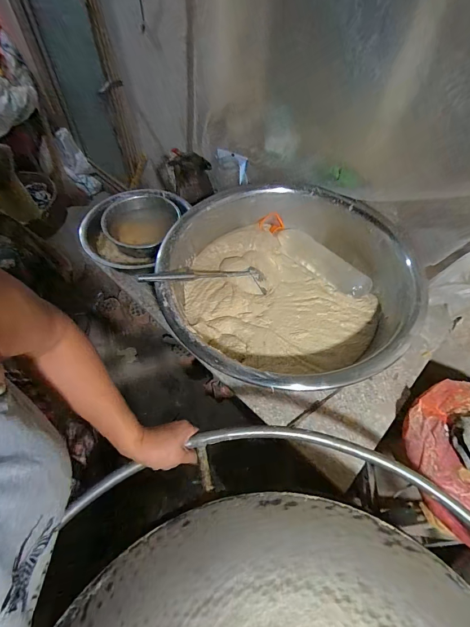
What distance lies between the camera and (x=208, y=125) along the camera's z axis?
1.073 meters

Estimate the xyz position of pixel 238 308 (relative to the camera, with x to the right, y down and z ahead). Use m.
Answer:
(0.009, -0.014, 0.804)

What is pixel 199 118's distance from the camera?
104.9 cm

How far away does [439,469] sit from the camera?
1.976 feet

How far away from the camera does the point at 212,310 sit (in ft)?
2.583

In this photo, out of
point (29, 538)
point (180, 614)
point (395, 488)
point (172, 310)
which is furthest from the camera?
point (395, 488)

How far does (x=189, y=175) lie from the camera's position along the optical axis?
97.2 centimetres

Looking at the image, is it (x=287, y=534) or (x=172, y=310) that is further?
(x=172, y=310)

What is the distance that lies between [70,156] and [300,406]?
6.907 ft

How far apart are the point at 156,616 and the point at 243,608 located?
10.2 centimetres

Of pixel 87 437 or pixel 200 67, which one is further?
pixel 200 67

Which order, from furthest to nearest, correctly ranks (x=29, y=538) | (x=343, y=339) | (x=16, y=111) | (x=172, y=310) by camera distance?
(x=16, y=111)
(x=343, y=339)
(x=172, y=310)
(x=29, y=538)

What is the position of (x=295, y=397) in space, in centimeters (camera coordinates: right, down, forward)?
(13.9, 19.5, 73.5)

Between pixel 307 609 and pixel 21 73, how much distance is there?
8.430 ft

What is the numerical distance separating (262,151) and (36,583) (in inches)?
41.81

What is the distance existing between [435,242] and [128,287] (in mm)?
792

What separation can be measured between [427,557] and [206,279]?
25.98 inches

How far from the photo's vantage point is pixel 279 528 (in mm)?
425

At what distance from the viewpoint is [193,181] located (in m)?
0.990

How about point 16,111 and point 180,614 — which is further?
point 16,111

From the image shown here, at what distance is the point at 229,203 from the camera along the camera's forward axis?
895 millimetres

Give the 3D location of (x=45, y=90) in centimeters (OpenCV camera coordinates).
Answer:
(-102.1, -120.0, 171.2)

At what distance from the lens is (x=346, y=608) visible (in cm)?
37.8
